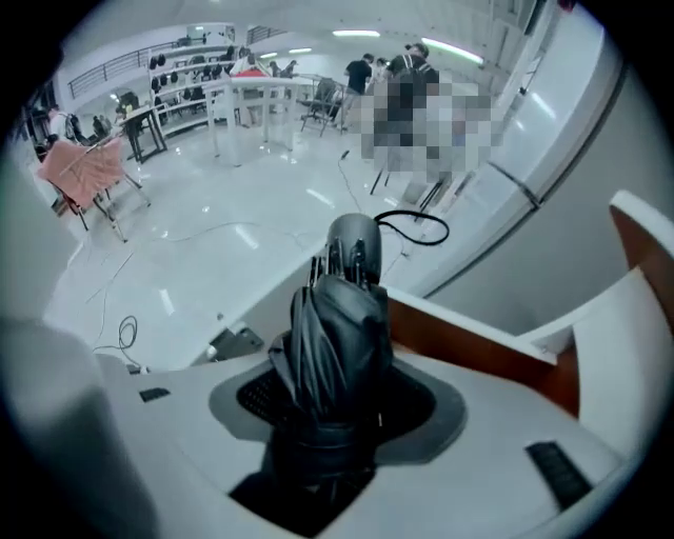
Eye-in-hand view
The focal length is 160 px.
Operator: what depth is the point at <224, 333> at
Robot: around 102 mm
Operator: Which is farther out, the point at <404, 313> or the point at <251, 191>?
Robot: the point at <251, 191>
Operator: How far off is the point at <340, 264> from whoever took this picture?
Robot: around 101 mm
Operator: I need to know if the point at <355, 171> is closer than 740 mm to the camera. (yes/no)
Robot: no
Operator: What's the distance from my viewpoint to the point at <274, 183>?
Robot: around 1162 mm
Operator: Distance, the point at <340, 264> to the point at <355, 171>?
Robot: around 1859 mm
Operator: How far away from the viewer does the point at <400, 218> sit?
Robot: around 1253 mm
